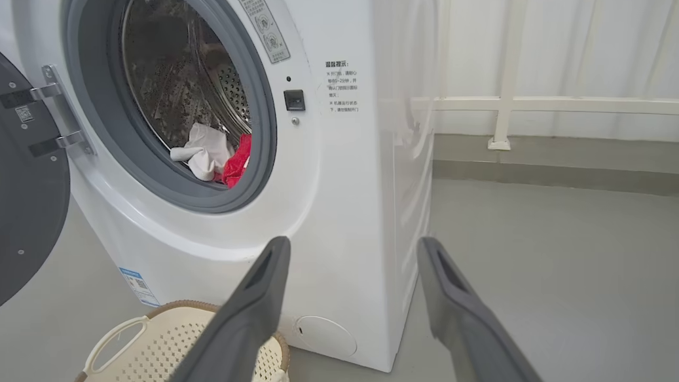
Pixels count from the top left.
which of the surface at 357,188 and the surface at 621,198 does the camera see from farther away the surface at 621,198
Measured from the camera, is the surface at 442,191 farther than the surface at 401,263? yep
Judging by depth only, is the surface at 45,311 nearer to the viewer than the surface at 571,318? nope
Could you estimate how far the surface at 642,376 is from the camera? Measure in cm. approximately 48.0 centimeters
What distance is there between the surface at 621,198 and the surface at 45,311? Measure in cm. approximately 166.1 centimeters
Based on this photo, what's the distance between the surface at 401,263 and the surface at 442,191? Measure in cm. approximately 67.3 centimeters
